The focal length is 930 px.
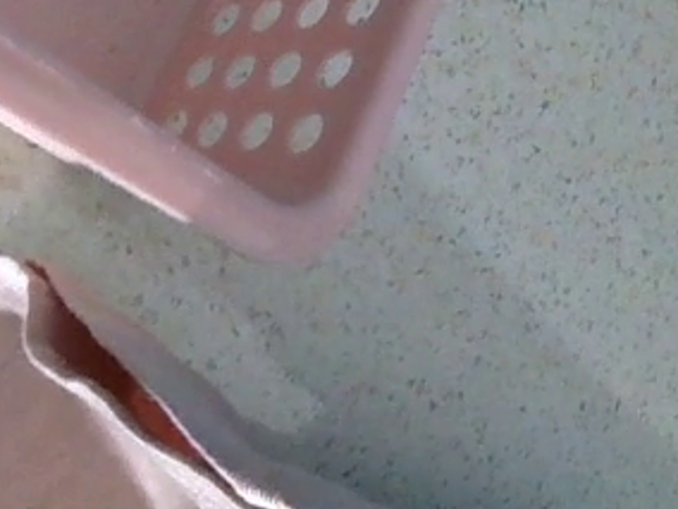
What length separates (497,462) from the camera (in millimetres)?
346

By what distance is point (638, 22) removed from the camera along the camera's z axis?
37.7 centimetres

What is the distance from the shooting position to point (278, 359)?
0.890ft

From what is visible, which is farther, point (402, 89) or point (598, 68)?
point (598, 68)

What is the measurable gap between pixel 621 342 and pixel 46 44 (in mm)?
273

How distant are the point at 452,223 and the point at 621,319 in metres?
0.118

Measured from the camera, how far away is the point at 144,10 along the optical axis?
229mm

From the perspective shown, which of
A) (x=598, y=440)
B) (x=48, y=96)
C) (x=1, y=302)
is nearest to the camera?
(x=48, y=96)

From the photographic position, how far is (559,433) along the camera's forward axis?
0.370 m

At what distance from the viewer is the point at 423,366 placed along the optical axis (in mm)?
314

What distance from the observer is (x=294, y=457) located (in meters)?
0.279

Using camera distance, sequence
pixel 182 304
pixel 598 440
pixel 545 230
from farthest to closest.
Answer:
pixel 598 440 → pixel 545 230 → pixel 182 304

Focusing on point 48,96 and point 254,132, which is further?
point 254,132

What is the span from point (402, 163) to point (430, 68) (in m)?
0.033

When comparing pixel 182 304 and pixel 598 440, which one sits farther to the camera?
pixel 598 440

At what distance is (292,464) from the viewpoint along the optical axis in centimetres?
27.8

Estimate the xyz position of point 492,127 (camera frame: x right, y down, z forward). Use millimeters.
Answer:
(53, -44, 324)

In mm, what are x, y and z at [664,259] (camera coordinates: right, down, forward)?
(144, 2, 411)

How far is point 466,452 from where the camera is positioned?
0.333 m

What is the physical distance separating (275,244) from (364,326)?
0.135 meters

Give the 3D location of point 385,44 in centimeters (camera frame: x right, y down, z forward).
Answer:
(0.9, -4.0, 17.8)

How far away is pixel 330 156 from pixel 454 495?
19.4cm

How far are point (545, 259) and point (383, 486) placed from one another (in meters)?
0.108
